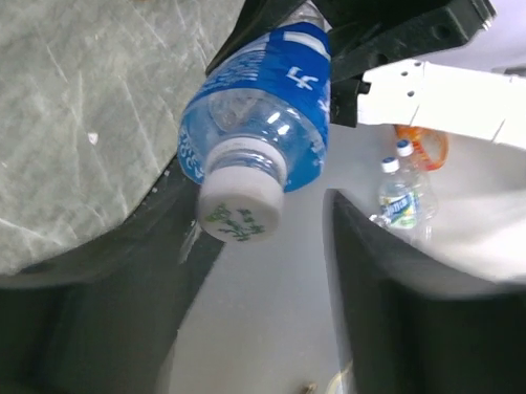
Trimming one side off the image so that the white cap near [404, 147] is cut out, which side goes, the left or right?
Right
If a sideways scanning beam hits the bottle near [253, 139] after the white cap near [404, 147], is it travelling toward the right or left?
Left
Suppose scene points in front of the lens get negative z values. Which object's z is the maximum of the two, the bottle near [253, 139] or the white cap near [404, 147]?
The bottle
